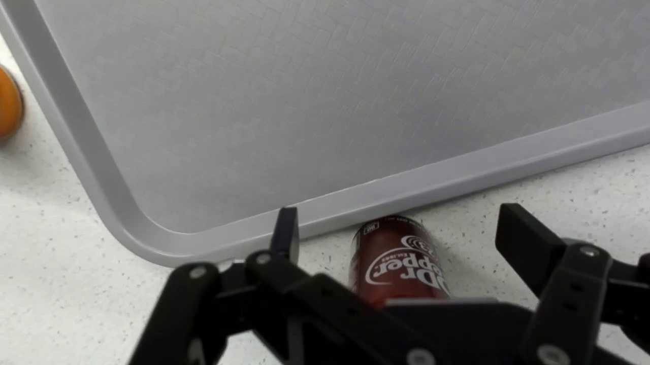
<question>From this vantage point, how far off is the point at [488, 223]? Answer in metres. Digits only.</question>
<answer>0.250</answer>
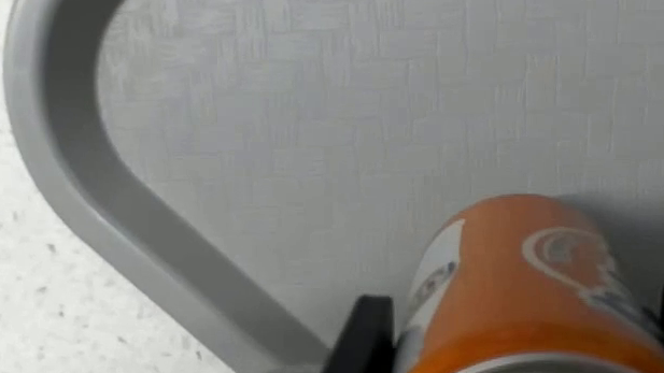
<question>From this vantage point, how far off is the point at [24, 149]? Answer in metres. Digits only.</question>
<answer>0.232</answer>
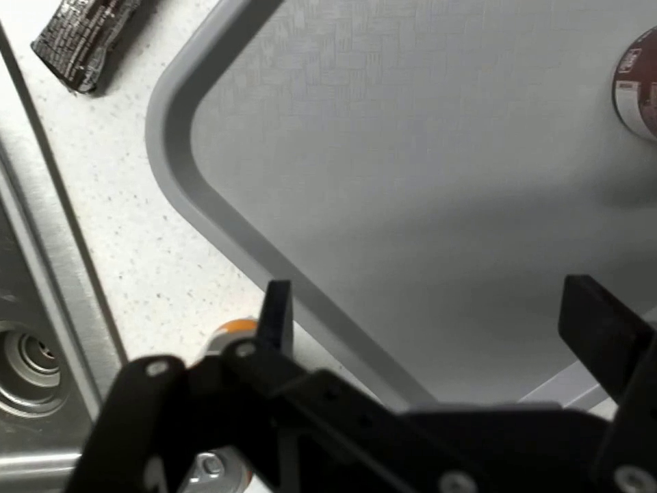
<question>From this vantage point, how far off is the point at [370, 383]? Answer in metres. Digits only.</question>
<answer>0.309</answer>
